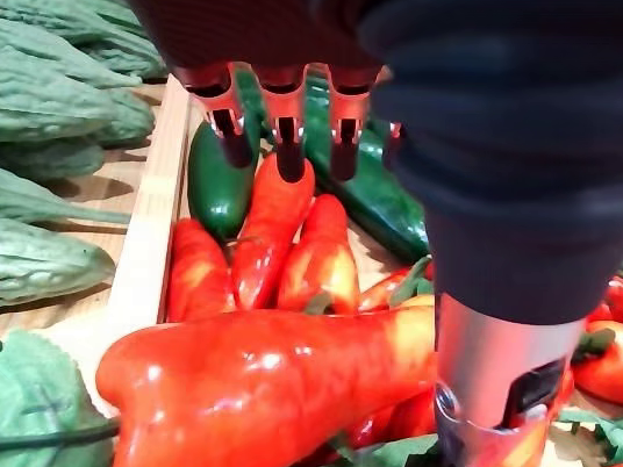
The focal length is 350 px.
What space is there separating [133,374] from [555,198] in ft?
0.338

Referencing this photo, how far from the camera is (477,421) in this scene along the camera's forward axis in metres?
0.068

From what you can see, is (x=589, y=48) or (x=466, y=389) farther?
(x=466, y=389)

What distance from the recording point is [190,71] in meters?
0.099

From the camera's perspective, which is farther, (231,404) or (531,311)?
(231,404)

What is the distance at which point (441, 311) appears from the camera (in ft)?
0.219

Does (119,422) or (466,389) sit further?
(119,422)

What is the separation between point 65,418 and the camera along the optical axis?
0.092 metres

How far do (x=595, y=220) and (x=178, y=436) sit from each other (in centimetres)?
9.8

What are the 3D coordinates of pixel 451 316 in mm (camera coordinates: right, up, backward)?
(26, -15, -64)

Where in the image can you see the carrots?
(270, 388)

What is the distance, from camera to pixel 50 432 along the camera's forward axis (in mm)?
87

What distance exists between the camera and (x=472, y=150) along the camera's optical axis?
0.048m

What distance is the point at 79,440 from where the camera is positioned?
9.2 centimetres

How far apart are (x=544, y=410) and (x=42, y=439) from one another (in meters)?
0.113

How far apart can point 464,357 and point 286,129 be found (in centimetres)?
12.7

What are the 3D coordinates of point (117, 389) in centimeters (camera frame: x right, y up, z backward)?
(-5.1, -4.2, -9.3)

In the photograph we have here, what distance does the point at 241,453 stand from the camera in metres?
0.089
